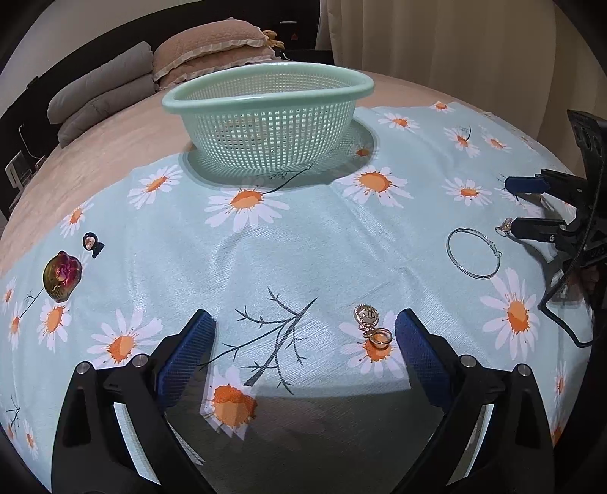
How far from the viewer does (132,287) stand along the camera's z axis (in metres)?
0.119

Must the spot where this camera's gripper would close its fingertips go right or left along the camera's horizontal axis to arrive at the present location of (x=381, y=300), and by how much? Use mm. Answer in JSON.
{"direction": "right", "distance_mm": 41}

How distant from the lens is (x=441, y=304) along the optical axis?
110 millimetres

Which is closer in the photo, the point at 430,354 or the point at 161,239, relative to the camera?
the point at 430,354

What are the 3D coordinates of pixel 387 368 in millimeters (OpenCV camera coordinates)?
(38, 54, 91)

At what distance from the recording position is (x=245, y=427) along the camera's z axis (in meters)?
0.073

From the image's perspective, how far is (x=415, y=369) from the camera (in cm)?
8.1

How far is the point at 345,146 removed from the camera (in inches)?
8.71

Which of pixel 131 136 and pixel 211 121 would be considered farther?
pixel 131 136

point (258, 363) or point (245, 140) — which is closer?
point (258, 363)

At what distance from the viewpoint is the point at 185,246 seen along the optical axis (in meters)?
0.137

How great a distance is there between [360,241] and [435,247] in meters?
0.052

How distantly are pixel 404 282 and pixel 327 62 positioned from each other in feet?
5.992

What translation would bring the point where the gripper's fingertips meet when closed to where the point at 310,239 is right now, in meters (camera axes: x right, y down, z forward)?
(0.005, -0.039, 0.011)

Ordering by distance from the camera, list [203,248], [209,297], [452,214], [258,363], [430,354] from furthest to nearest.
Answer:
[452,214] > [203,248] > [209,297] > [258,363] > [430,354]

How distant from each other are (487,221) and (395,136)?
0.146m

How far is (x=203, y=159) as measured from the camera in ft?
0.673

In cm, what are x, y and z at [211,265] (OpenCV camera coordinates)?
(-5.3, 1.0, 12.9)

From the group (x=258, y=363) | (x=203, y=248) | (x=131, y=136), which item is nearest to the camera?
(x=258, y=363)

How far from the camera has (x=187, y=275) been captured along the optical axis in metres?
0.124

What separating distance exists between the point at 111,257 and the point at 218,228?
0.094 m

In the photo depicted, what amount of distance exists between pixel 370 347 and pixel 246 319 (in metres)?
0.061

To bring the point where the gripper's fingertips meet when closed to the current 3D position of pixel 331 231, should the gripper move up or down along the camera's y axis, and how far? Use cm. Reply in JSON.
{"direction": "up", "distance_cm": 4.5}

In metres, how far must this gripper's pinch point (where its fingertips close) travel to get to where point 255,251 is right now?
0.042

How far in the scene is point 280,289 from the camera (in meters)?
0.118

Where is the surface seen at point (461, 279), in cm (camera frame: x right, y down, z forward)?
(9.7, 1.9, 11.8)

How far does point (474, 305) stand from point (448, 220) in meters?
0.073
